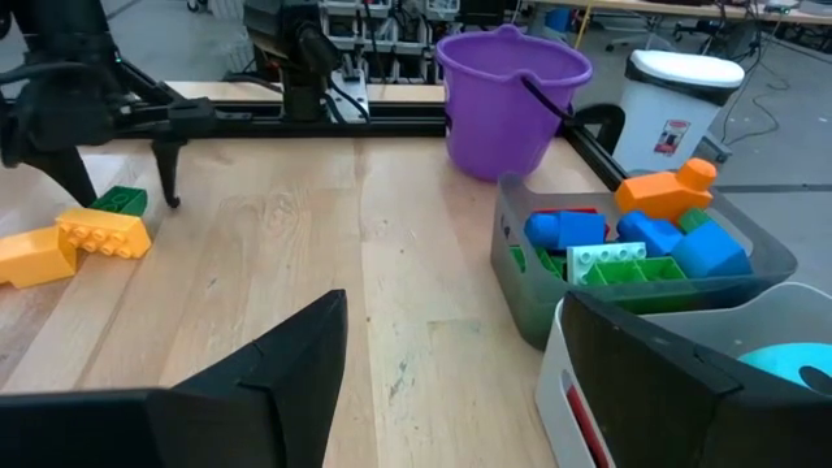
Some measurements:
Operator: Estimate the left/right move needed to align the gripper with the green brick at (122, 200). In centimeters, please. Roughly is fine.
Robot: left: 28 centimeters
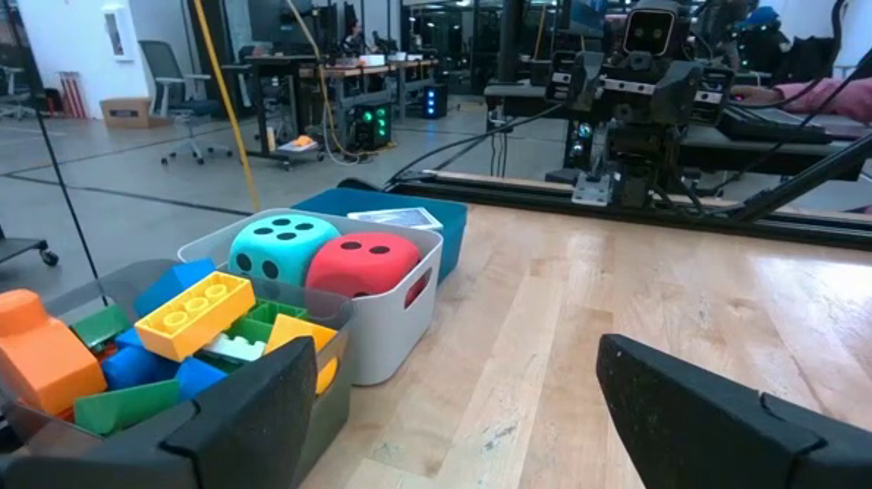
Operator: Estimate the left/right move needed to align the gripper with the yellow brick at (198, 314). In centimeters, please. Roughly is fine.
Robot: left: 14 centimeters
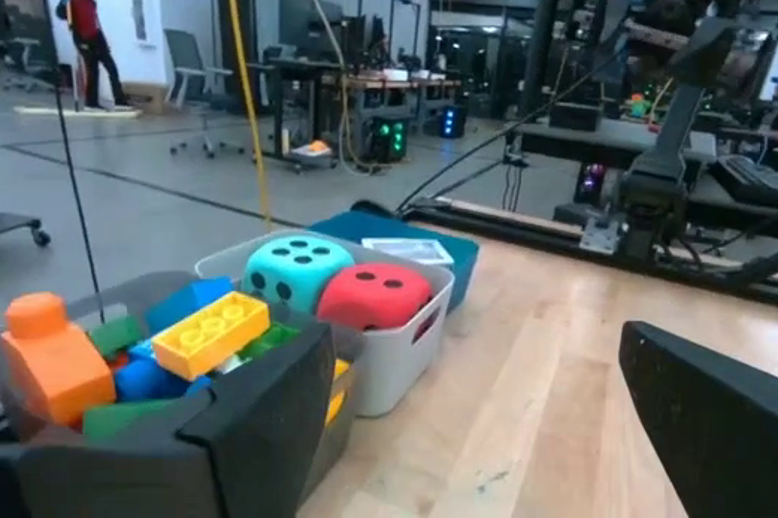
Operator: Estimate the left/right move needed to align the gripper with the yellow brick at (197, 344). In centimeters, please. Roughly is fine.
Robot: left: 15 centimeters
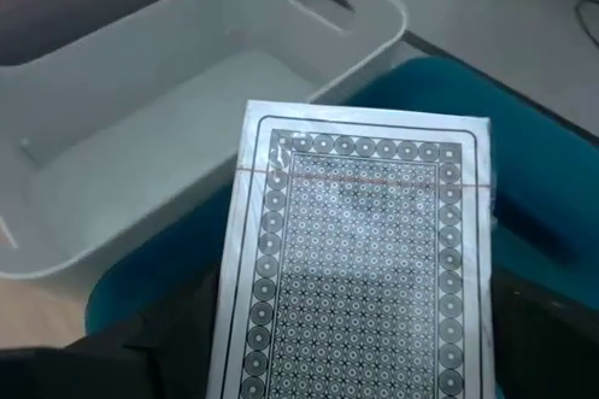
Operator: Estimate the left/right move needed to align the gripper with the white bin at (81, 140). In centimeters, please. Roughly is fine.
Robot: left: 15 centimeters
